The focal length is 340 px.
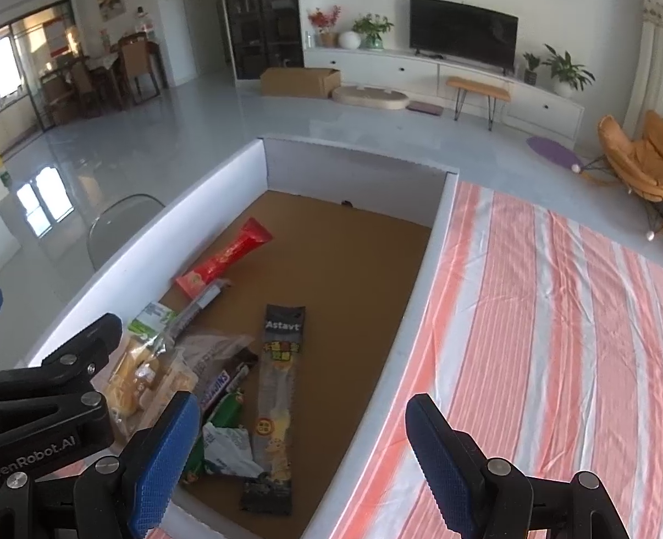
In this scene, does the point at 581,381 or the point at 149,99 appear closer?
the point at 581,381

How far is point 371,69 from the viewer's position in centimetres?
245.1

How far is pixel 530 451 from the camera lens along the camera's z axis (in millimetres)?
260

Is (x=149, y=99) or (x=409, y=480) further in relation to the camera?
(x=149, y=99)

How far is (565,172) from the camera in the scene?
180.8cm

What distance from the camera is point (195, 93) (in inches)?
125.11

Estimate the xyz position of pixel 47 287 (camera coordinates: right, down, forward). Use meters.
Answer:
(-1.432, 0.044, 1.281)

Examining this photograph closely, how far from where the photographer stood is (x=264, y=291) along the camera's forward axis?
39.0 cm

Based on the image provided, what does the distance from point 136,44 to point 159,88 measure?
723mm

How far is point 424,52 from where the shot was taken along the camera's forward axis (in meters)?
2.293

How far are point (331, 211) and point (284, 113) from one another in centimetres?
224.4

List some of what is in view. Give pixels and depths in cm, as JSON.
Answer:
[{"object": "red-and-white striped cloth", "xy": [551, 356], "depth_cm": 33.5}, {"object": "Astavt stick", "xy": [279, 384], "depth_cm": 29.9}]

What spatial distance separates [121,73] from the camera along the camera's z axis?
2851mm

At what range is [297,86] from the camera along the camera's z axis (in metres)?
2.564

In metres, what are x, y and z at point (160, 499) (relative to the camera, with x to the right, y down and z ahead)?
(-0.045, 0.060, 0.067)

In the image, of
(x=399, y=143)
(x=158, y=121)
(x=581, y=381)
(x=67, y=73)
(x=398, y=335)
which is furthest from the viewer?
(x=67, y=73)

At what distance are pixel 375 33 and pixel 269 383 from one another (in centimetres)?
294.2

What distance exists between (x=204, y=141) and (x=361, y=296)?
2.212m
